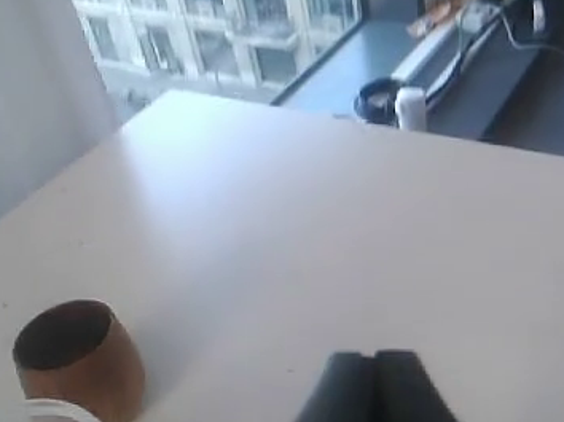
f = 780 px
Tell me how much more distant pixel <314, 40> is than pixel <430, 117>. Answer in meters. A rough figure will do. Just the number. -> 0.5
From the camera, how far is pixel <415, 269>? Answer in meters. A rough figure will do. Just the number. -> 0.6
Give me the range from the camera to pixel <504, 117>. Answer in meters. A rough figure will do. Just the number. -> 2.2
